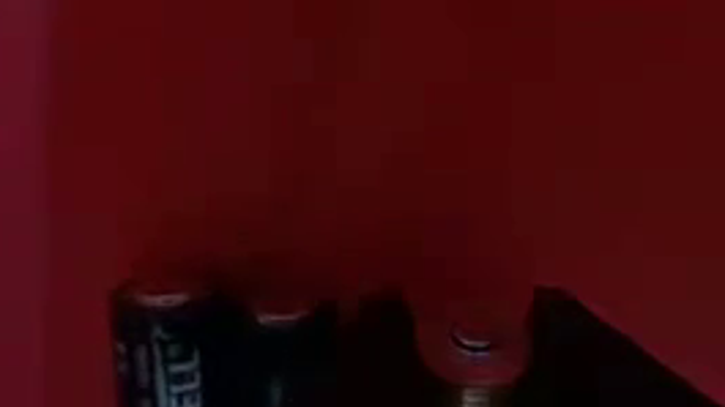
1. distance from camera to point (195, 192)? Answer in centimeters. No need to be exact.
12 cm.
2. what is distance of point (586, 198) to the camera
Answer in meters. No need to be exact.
0.12 m.
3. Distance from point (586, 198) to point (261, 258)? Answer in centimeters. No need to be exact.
4 cm.
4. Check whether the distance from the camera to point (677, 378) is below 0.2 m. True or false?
True.
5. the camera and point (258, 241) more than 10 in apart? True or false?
False.
